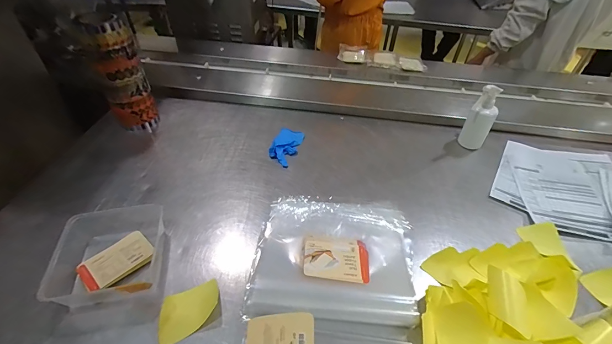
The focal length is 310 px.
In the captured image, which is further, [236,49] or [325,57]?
[325,57]

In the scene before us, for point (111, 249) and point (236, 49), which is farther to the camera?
point (236, 49)

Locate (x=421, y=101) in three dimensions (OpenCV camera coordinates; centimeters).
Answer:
(45.8, -27.9, 122.6)

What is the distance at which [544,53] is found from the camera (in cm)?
134.3

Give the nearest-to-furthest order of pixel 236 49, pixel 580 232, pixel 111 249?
pixel 111 249
pixel 580 232
pixel 236 49

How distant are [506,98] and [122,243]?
4.403ft

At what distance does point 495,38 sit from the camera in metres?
1.411

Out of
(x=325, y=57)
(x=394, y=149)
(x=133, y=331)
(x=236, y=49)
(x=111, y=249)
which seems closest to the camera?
(x=133, y=331)

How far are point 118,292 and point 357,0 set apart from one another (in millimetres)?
1450

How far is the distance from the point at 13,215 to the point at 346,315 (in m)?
0.837

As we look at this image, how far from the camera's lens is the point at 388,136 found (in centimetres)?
103.3

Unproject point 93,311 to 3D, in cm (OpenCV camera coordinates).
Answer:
(-40.2, 26.3, 58.4)

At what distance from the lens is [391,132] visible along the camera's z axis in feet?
3.458

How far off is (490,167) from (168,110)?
1023 millimetres

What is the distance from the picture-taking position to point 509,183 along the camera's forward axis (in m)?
0.867

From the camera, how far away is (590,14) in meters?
1.248

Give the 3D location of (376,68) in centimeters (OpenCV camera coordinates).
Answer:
(28.4, -41.7, 124.0)

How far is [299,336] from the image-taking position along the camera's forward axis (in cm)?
39.0

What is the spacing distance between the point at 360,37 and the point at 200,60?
0.798 metres

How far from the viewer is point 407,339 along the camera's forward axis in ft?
1.902

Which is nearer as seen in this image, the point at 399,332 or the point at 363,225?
the point at 399,332

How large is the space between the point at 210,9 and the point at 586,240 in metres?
1.486

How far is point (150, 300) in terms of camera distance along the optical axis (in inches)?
23.31
